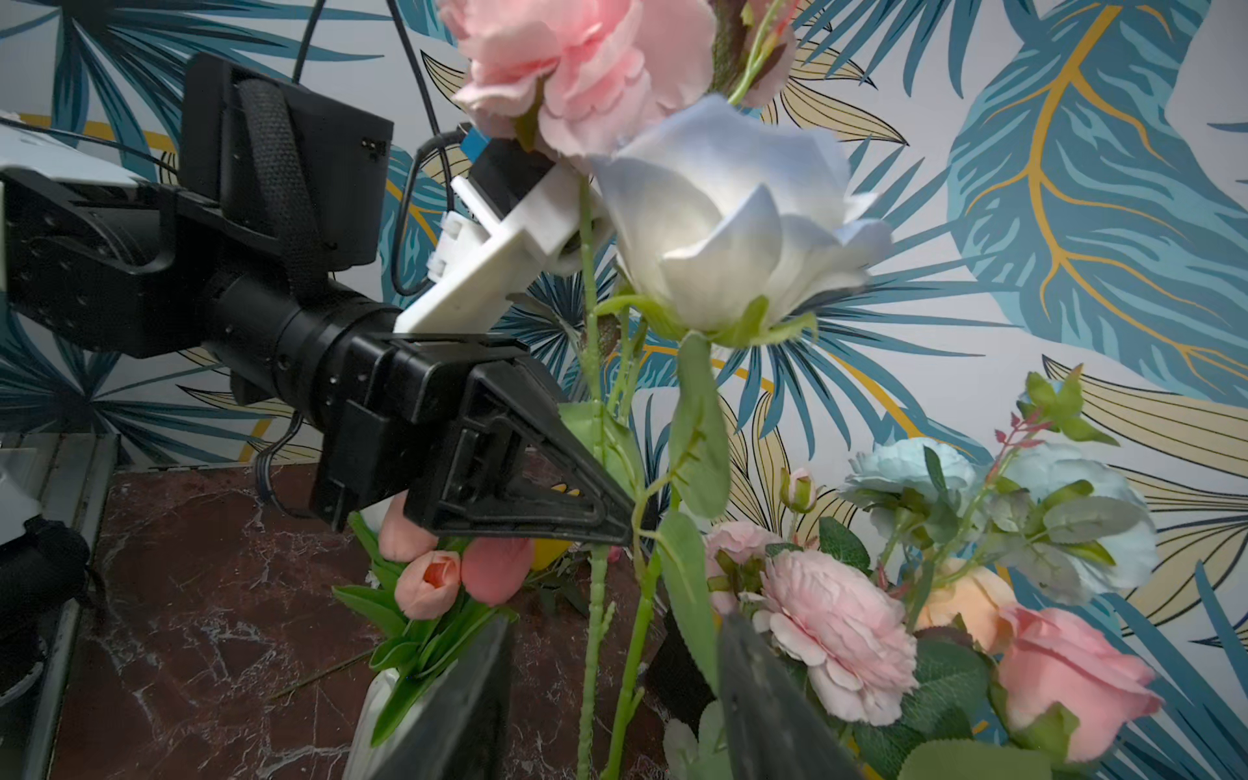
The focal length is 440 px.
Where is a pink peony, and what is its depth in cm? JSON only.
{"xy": [834, 621], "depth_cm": 19.3}
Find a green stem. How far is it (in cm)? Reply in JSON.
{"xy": [600, 548], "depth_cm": 17.1}
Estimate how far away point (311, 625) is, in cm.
49.3
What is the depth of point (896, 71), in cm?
61.9
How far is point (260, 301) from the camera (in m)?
0.185
